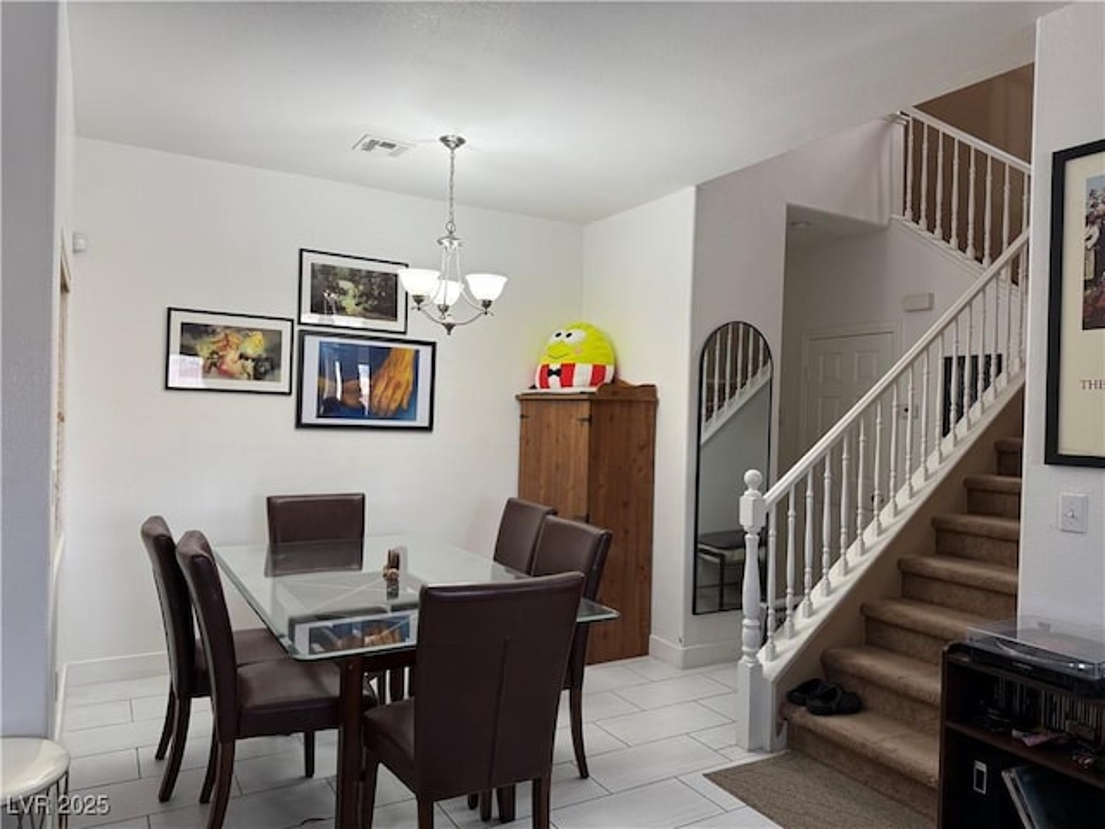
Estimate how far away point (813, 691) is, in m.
3.26
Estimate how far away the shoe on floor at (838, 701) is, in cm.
313.9
